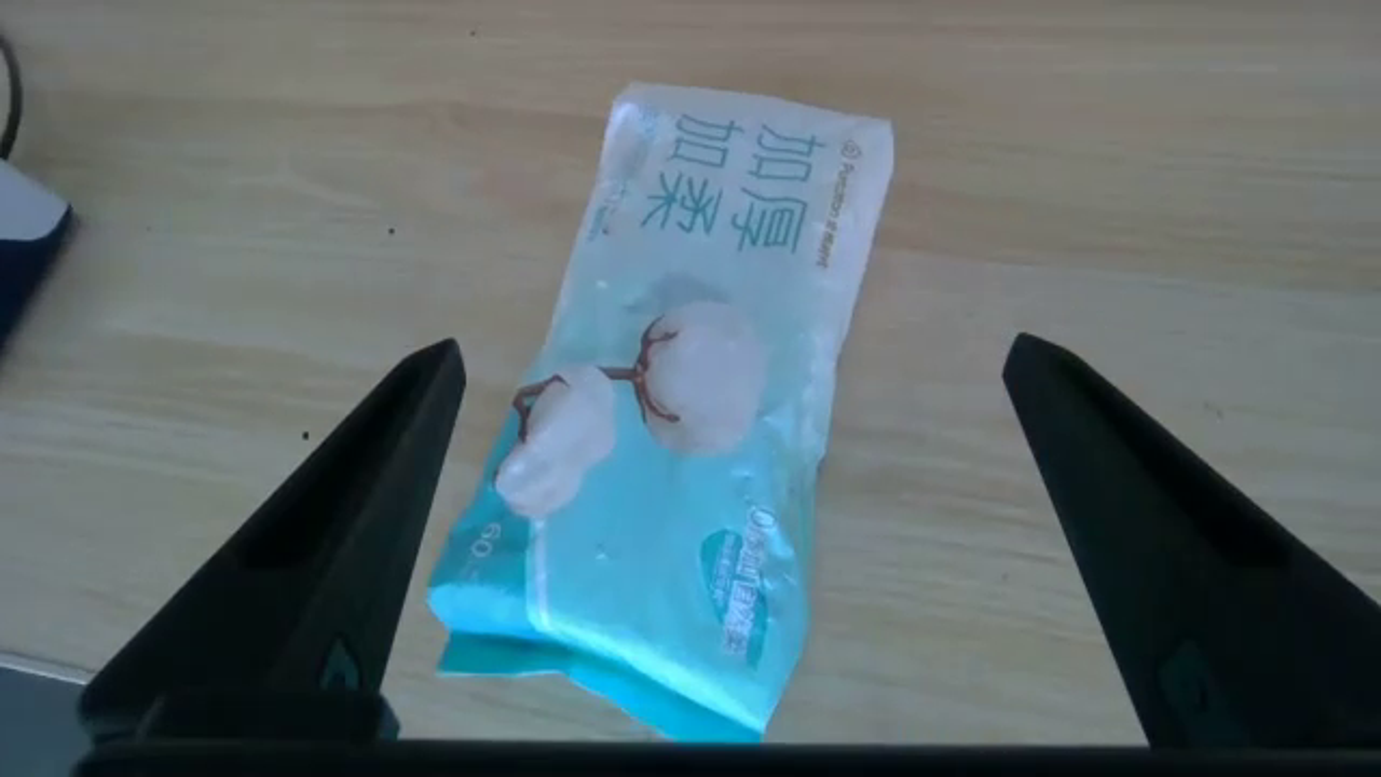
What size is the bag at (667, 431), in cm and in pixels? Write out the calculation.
Actual size ≈ 20.9 cm
Edges: (594, 692), (762, 98)
Apparent size = √((762 − 594)² + (692 − 98)²) = 617 px
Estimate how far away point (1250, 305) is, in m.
0.275
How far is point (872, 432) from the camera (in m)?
0.270
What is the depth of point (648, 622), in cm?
18.8
